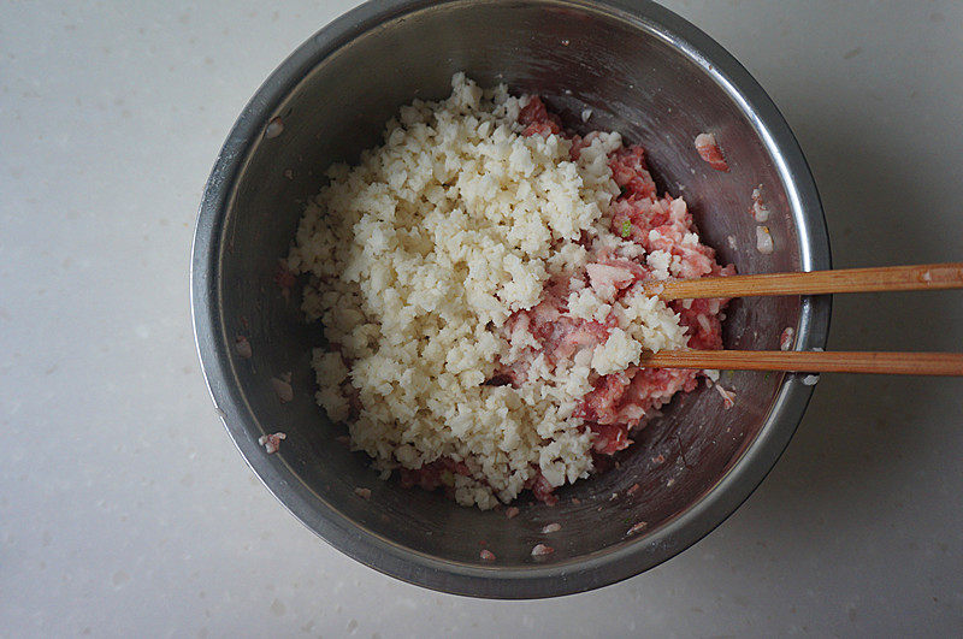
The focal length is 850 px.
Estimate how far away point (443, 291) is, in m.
0.288
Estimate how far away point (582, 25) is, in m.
0.285
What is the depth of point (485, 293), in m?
0.291
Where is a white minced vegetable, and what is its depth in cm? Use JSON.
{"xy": [460, 287], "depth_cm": 29.5}
